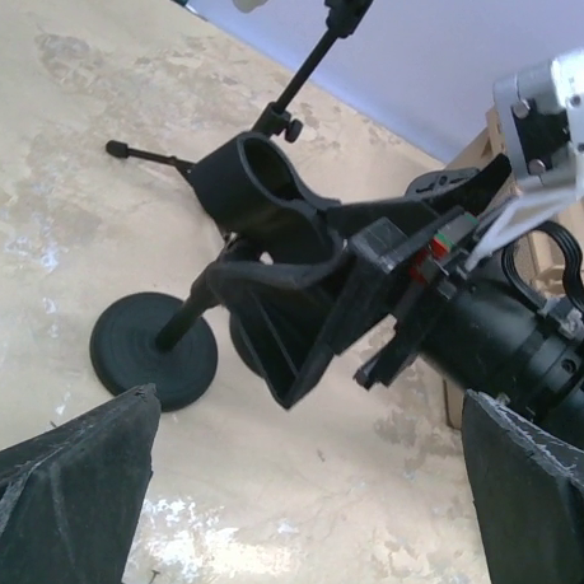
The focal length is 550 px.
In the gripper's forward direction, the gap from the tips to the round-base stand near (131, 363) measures 18.5 cm.
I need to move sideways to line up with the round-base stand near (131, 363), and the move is 16.2 cm to the left.
